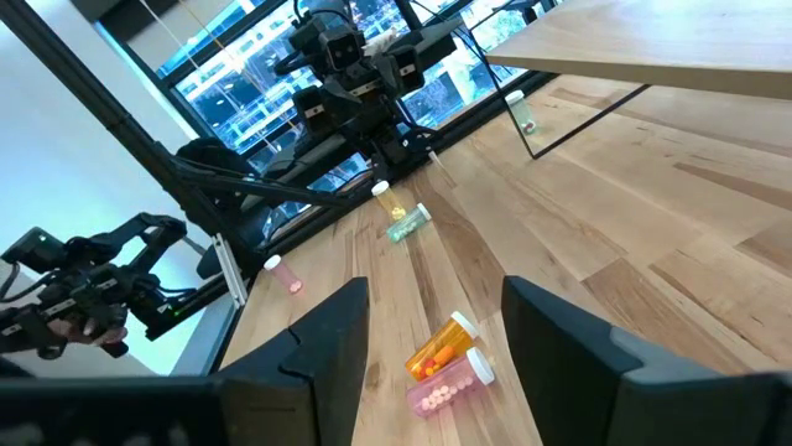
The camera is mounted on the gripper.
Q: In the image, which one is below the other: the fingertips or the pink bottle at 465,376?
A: the pink bottle at 465,376
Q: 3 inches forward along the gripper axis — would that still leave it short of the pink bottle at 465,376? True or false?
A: true
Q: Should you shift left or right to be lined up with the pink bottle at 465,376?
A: right
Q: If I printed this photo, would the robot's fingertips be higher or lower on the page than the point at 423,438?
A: higher
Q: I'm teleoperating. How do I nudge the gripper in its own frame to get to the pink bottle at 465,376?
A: right 1.4 inches, down 6.3 inches, forward 5.8 inches
